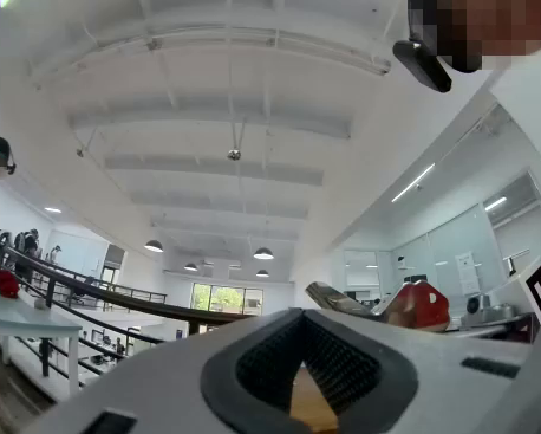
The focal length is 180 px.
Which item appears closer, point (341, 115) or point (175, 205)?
point (341, 115)

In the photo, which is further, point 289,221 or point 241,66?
point 289,221

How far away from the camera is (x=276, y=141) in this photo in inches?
127.68

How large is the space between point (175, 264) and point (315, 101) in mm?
8117

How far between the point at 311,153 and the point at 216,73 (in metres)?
2.178

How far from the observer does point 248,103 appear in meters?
2.581

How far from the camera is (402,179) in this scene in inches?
58.80

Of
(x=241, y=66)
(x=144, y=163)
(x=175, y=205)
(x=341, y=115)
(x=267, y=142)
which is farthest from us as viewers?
(x=175, y=205)

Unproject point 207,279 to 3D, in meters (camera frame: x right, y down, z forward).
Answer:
(-2.743, 2.627, 7.317)

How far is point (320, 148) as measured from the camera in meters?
3.283

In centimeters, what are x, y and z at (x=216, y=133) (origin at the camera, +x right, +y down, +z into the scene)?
(-102.3, -154.4, 316.1)

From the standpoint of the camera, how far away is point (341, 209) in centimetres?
291.9

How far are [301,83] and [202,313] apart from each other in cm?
286.2

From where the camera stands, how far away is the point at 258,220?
573.6cm

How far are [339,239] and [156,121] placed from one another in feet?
12.622

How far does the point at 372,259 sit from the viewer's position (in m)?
4.103

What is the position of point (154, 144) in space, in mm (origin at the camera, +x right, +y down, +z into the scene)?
(-2464, -1495, 3389)

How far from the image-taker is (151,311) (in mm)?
989

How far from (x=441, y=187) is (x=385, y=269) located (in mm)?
2458

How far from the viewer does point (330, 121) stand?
267.2cm

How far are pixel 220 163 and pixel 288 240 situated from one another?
3.646m

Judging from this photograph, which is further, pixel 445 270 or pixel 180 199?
pixel 180 199

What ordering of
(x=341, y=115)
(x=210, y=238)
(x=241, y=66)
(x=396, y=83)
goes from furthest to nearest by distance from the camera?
(x=210, y=238) → (x=341, y=115) → (x=241, y=66) → (x=396, y=83)
